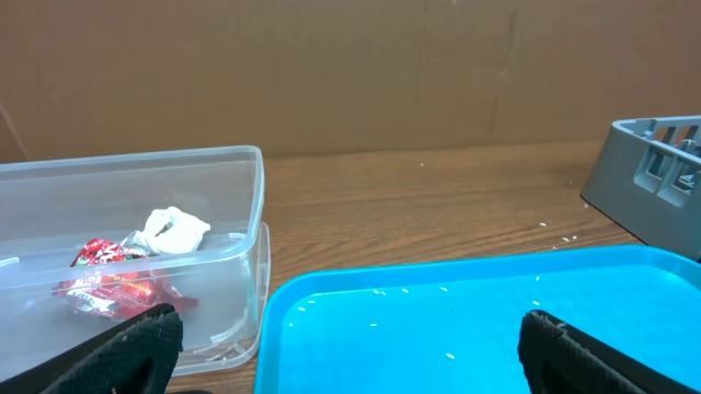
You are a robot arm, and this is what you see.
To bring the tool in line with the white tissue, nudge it left.
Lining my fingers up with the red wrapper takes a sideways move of 145 millimeters left.
